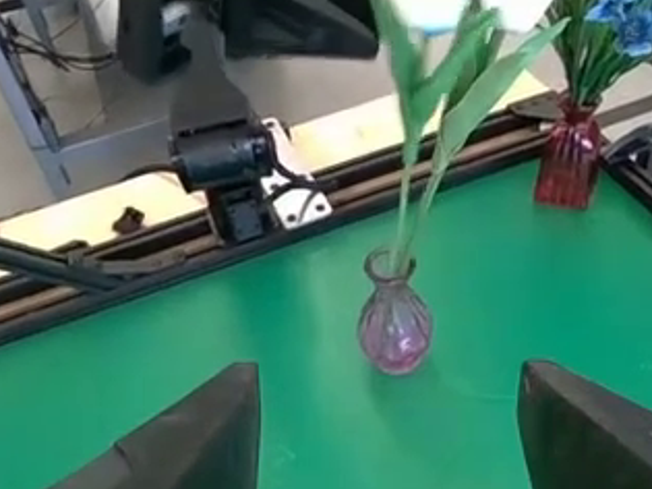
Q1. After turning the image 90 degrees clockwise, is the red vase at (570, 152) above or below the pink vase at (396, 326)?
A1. Below

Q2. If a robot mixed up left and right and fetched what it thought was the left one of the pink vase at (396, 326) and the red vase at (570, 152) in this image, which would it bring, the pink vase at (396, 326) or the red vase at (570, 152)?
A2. The red vase

